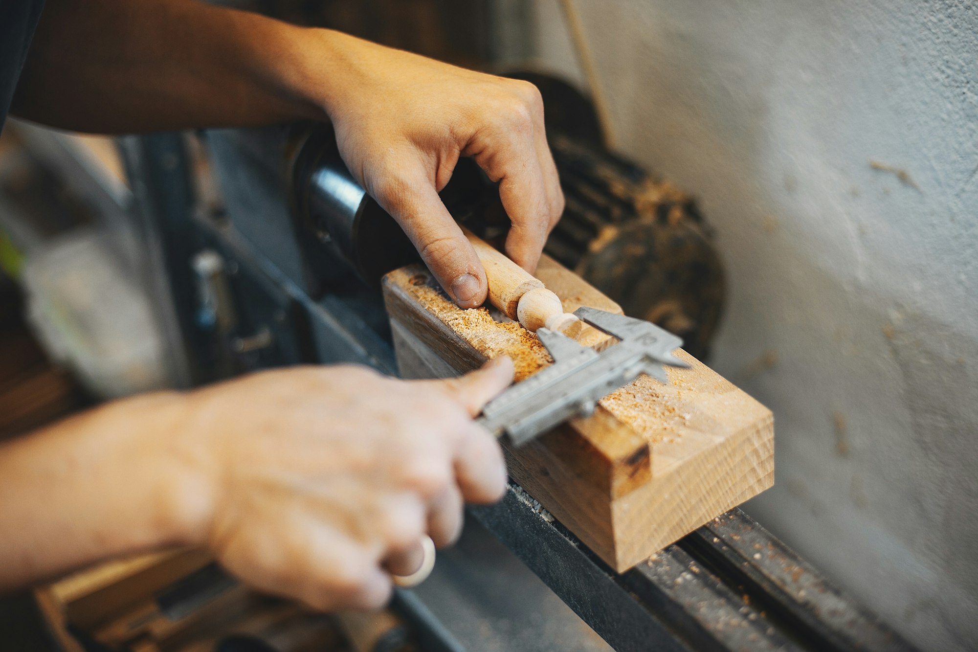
Query: I'm about to grab the wooden dowel @ [519, 291]. How wide is it, in centimetres? No need to be exact. Digits only.
Result: 2
Query: Please compute the straight-line distance between the vernier caliper @ [580, 374] and the wooden dowel @ [519, 291]. (Unit: centimetres) No need to be exact. Digits only.
Result: 9
Query: what is distance of the vernier caliper @ [580, 374] to the camera
(Unit: centimetres) No need to be exact. Digits only.
Result: 39
